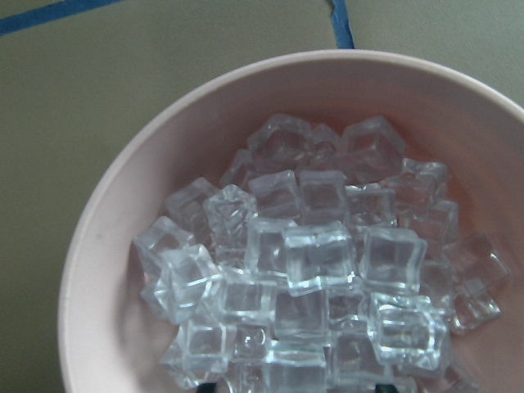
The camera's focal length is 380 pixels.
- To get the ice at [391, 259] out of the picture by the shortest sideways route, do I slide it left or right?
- right
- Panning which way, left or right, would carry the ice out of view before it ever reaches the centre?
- left
